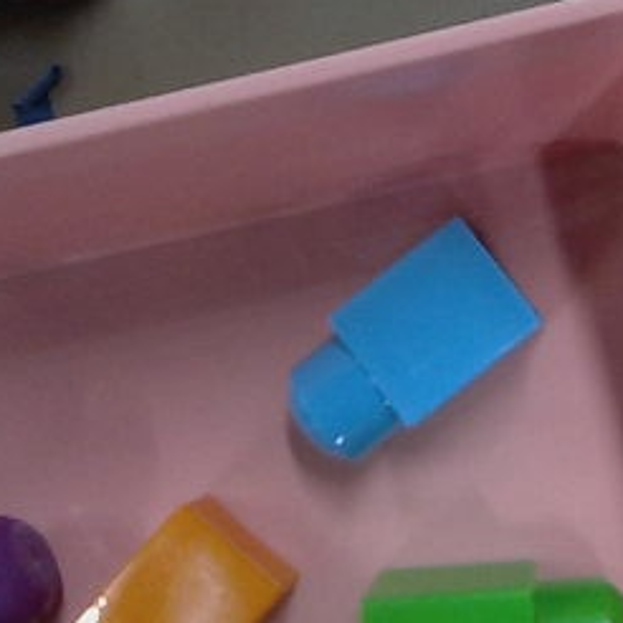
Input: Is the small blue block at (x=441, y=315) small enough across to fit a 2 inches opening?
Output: yes
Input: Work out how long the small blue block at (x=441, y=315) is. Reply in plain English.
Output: Approximately 2 inches.
